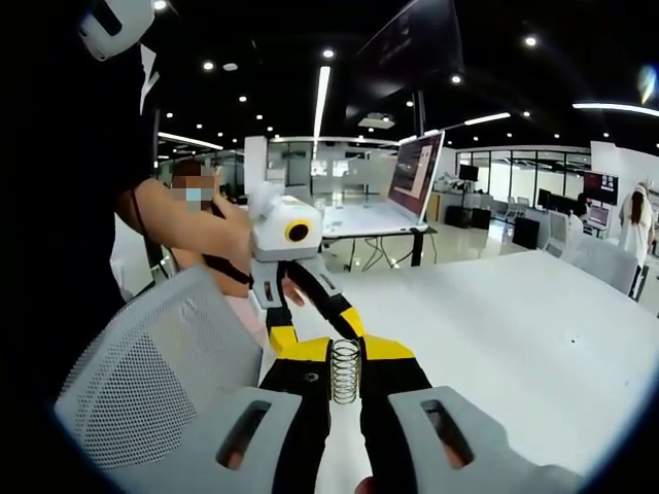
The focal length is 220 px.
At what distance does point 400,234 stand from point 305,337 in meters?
0.32

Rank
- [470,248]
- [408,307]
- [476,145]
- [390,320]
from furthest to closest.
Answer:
[476,145] > [470,248] > [408,307] > [390,320]

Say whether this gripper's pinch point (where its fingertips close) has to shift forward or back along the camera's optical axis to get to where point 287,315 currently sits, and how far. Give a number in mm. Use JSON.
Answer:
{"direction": "forward", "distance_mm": 76}

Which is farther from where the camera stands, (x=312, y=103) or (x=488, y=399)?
(x=312, y=103)

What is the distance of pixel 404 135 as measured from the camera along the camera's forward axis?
4.86m

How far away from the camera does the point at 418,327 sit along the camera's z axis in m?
0.37

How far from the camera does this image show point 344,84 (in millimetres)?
3015

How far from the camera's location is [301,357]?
3.36 inches

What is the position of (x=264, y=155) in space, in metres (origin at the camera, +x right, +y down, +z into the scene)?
(-1.867, -2.178, 4.972)

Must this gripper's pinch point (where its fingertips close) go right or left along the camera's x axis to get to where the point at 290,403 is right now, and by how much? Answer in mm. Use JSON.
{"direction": "left", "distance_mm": 19}

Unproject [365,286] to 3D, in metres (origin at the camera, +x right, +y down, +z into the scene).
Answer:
(0.067, 0.111, 0.540)

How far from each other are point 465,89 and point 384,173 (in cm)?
283.4

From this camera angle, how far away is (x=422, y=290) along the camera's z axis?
511mm

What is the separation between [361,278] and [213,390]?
0.46m

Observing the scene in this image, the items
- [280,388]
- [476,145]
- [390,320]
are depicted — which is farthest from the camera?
[476,145]

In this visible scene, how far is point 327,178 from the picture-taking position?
511.8 cm

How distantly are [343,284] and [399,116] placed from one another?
5.19 metres

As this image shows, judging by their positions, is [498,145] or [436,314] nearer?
[436,314]

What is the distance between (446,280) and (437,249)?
2.77 meters

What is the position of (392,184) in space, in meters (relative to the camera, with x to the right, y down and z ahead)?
(0.201, -0.214, 0.773)

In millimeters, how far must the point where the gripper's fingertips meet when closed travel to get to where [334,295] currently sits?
107

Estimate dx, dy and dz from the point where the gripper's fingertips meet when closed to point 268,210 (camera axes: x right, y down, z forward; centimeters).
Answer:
(-7.5, -9.4, 8.6)

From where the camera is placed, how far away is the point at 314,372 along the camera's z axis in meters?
0.08

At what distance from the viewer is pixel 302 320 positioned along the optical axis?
0.41 m

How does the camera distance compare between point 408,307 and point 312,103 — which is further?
point 312,103

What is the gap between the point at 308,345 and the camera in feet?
0.32

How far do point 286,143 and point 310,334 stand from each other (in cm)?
545.0
